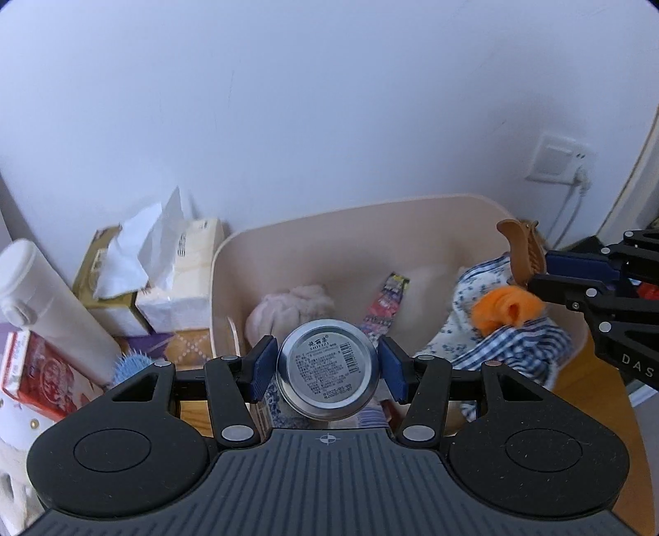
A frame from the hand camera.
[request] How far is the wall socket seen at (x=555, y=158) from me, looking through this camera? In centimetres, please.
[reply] 36.8 cm or so.
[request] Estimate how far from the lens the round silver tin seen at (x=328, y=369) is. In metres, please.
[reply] The camera is 0.125 m from the round silver tin seen at (x=328, y=369).
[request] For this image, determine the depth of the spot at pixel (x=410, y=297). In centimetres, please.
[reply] Looks like 36.3 cm.
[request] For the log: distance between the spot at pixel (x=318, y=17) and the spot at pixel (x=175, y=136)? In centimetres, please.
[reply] The distance is about 19.5 cm.
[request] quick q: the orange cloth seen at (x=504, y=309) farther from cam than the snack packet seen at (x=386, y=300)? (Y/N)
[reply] N
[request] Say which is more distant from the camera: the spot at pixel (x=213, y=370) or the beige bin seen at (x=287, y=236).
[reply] the beige bin seen at (x=287, y=236)
